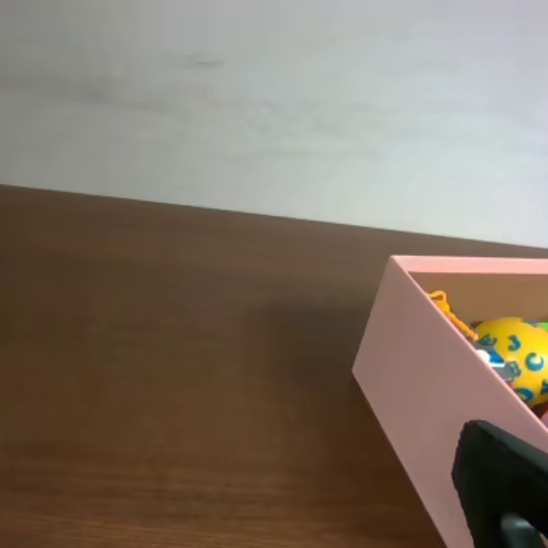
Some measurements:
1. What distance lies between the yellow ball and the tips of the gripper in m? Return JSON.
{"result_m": 0.31}
